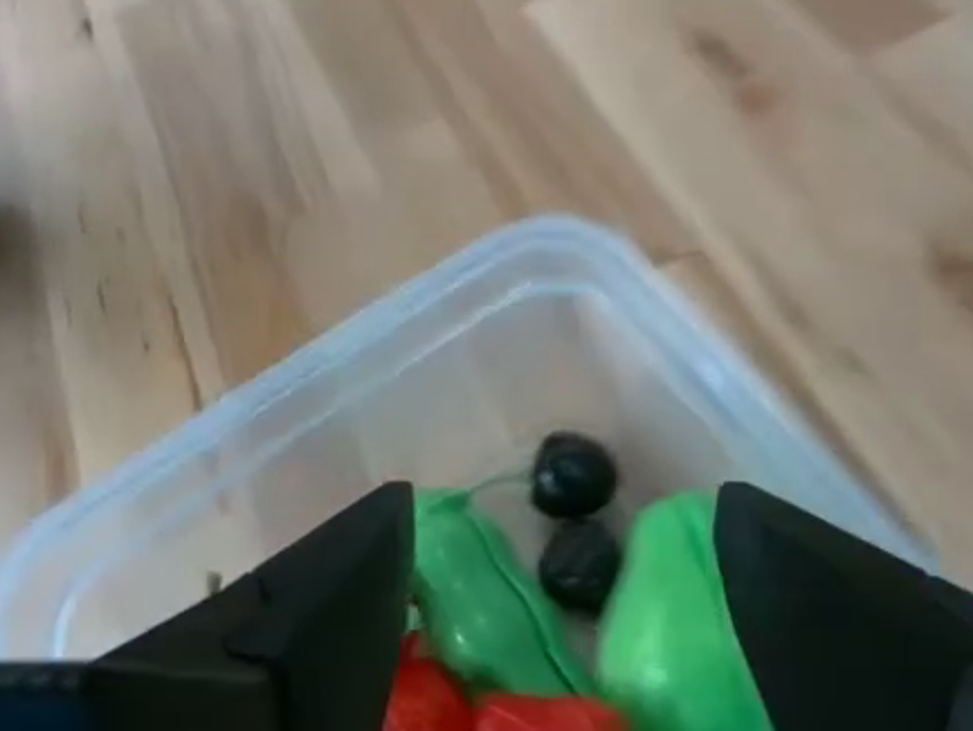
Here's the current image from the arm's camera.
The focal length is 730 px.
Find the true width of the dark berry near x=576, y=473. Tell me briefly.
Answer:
The width across the dark berry near x=576, y=473 works out to 0.9 inches.
